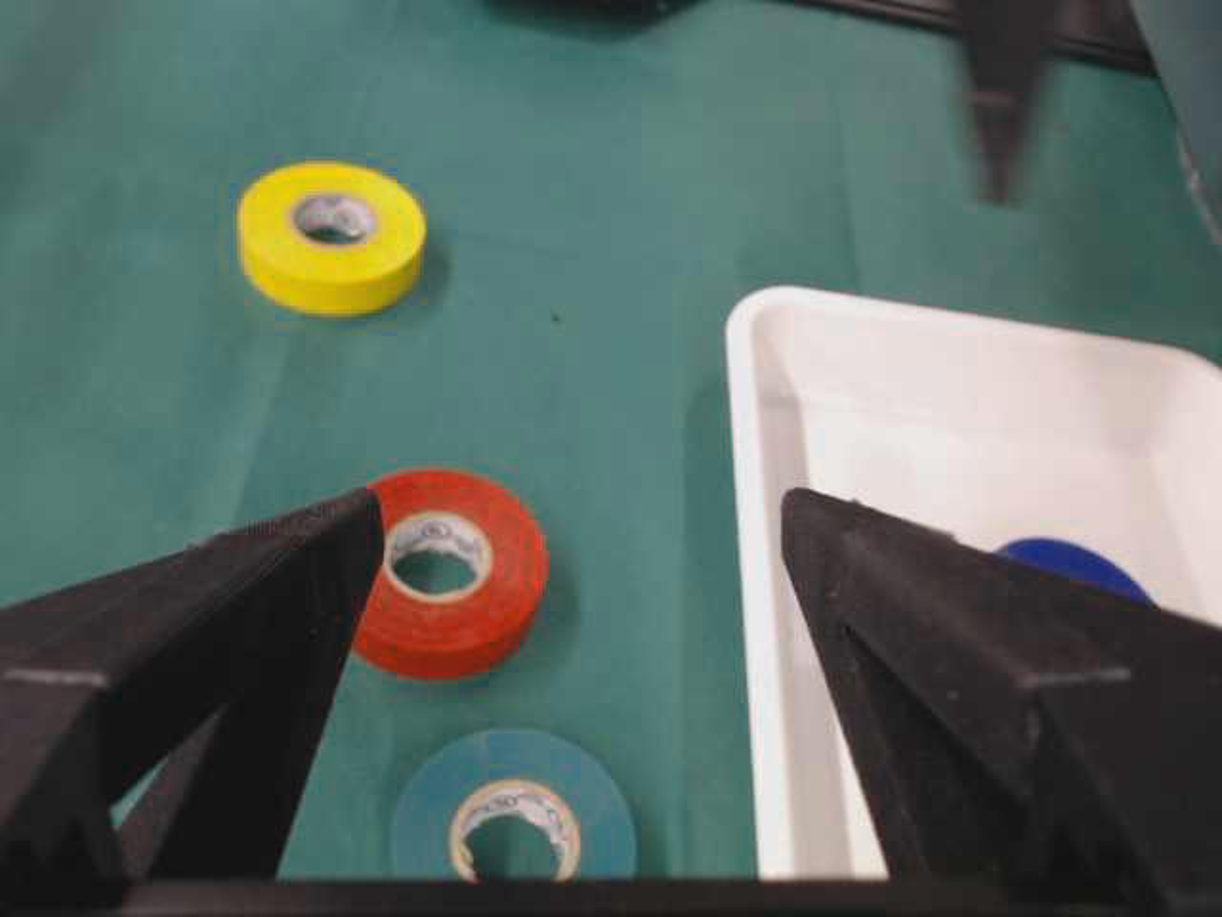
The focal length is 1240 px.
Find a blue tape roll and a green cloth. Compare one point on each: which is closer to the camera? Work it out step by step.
Blue tape roll: at (531, 774), depth ~ 35.8 cm
Green cloth: at (617, 176), depth ~ 55.6 cm
Comparison: 35.8 < 55.6
Answer: blue tape roll
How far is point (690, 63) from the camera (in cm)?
62.5
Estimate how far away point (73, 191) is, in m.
0.483
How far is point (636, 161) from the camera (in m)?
0.566
